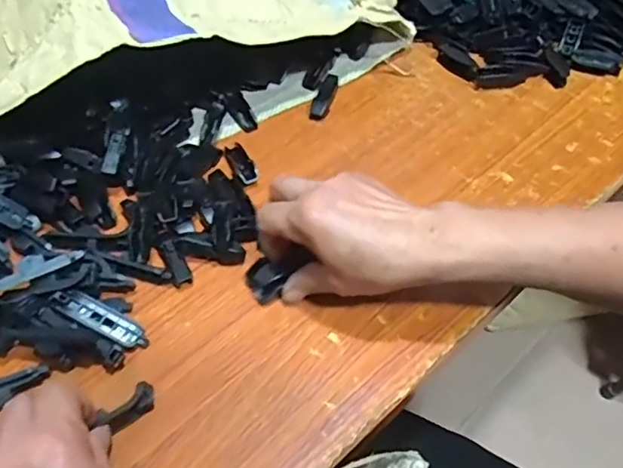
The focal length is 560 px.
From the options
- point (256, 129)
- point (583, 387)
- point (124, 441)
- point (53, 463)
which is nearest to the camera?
point (53, 463)

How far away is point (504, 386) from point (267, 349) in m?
0.746

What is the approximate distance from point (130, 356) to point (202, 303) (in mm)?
63

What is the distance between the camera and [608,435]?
0.938 meters

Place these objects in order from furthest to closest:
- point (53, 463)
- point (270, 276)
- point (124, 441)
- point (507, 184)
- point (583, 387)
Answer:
point (583, 387), point (507, 184), point (270, 276), point (124, 441), point (53, 463)

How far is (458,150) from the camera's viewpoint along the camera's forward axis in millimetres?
506

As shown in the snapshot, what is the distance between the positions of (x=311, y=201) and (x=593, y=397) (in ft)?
2.708

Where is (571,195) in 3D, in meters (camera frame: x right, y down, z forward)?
(0.219, -0.032, 0.469)

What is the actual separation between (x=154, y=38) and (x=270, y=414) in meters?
0.290

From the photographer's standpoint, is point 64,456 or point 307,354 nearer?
point 64,456

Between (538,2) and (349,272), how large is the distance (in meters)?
0.403

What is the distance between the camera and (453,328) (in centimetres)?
40.3

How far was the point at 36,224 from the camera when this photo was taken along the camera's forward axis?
1.525 feet

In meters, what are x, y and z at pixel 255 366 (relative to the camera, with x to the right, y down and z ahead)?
(-0.040, 0.093, 0.393)

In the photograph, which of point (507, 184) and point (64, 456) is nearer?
point (64, 456)

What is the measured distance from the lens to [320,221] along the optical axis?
353 millimetres

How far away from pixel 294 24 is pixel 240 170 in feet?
0.497

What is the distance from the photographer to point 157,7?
0.460 meters

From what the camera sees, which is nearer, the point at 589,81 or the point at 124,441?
the point at 124,441

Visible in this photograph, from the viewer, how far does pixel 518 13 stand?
570 millimetres

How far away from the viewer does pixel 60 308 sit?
397 millimetres

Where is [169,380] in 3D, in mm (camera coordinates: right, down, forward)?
(-100, 102, 391)

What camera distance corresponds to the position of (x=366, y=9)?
55.1 cm
